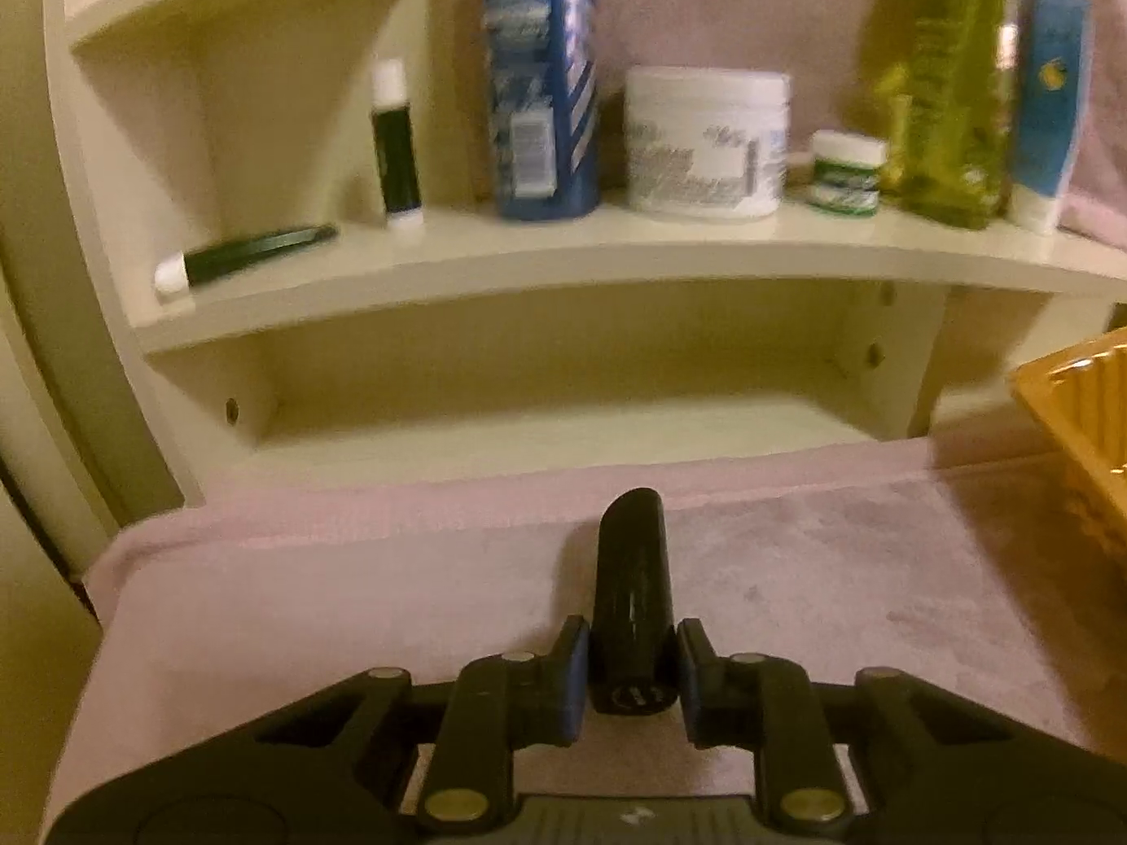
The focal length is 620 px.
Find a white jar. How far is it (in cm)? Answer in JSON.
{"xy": [707, 143], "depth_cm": 18.3}
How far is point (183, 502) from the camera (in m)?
0.241
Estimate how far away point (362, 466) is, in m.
0.253
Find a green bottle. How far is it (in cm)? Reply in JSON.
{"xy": [949, 98], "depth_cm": 19.0}
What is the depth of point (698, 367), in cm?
30.9
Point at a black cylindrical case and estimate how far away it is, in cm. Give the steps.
Location: (632, 595)
Edges: (594, 602), (672, 602)
Apparent size = 672 - 594 = 78 px
Real size: about 2.0 cm
Distance from the camera = focal length * real size / apparent size = 620 * 2.0 / 78 = 15.9 cm
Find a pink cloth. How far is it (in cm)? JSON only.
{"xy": [326, 611], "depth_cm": 18.2}
